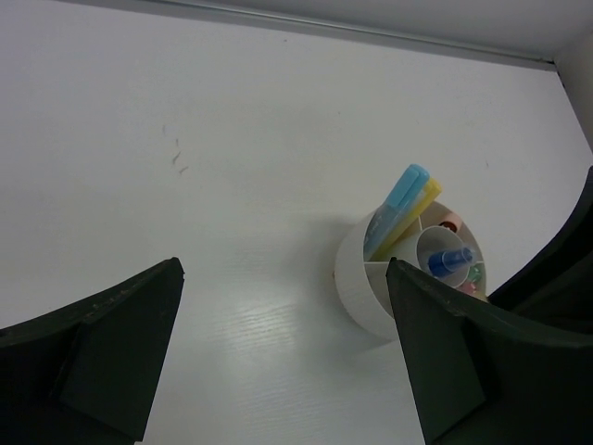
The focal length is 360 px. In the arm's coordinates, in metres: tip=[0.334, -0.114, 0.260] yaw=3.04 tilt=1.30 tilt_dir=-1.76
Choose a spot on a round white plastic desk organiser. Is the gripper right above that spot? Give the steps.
Round white plastic desk organiser: at (361, 283)
Spot straight below the gripper: (216, 337)
Offset right in the picture: about 0.124 m
Offset up in the picture: about 0.045 m
Picture right, in the arm's axes = (cos(yaw), sin(yaw)) = (cos(3.04), sin(3.04)) = (-0.995, 0.101)
Picture up, in the arm's axes = (-sin(yaw), cos(yaw)) = (-0.101, -0.995)
Move = offset right * picture right + offset up * picture up = 0.124 * (-0.995, 0.101) + 0.045 * (-0.101, -0.995) = (-0.128, -0.032) m
Target = tip + move = (0.334, -0.114) + (-0.128, -0.032) = (0.206, -0.146) m
Length of the move = sqrt((-0.128)^2 + (-0.032)^2) = 0.132 m
Lined up (within 0.02 m)? 0.132 >= 0.02, so no
